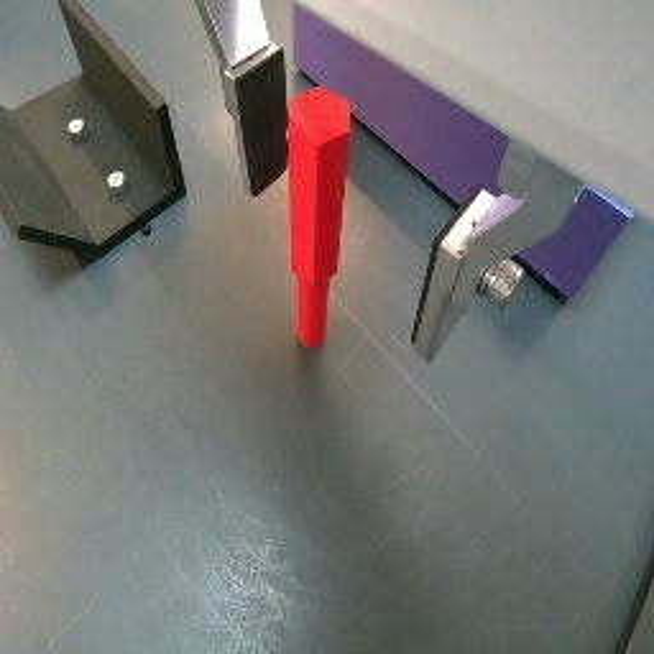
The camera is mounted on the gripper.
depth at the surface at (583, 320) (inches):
8.8
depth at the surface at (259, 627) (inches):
6.2
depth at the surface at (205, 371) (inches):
7.9
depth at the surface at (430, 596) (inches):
6.4
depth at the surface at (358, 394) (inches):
7.8
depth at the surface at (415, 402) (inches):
7.8
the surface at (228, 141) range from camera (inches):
10.6
